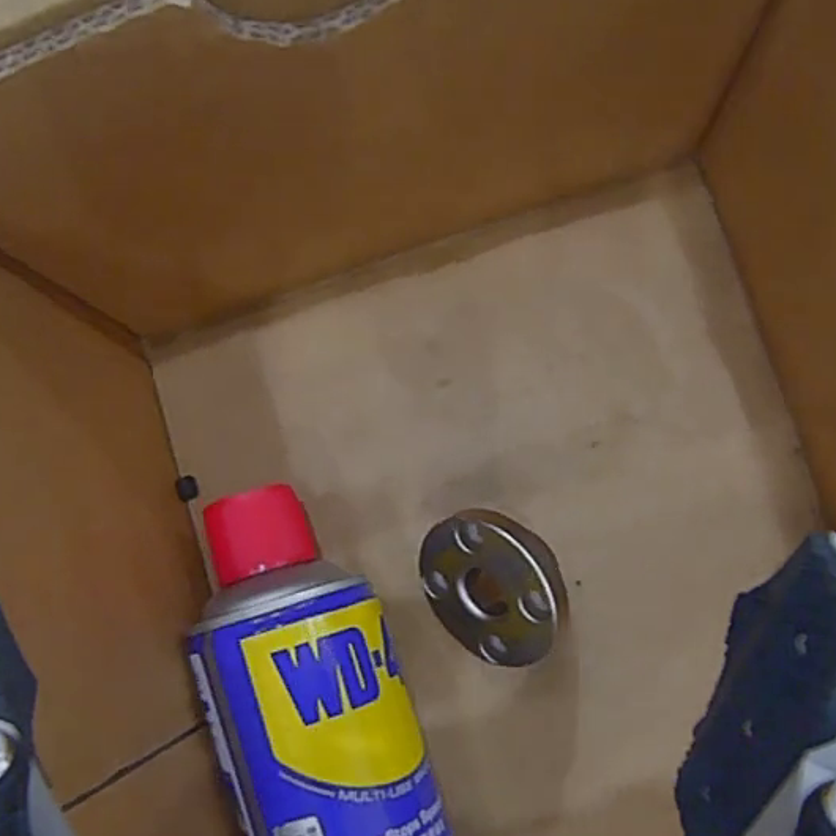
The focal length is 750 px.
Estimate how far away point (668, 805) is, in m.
0.263
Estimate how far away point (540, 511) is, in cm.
27.2
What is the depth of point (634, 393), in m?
0.268
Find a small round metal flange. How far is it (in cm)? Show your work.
Position in the image: (489, 589)
Endpoints: (434, 526), (552, 644)
Size in the image = √((552 − 434)² + (644 − 526)²) = 167 px
Actual size ≈ 5.4 cm
Distance = focal length × actual size ÷ size in the image = 750 × 5.4 ÷ 167 = 24.3 cm
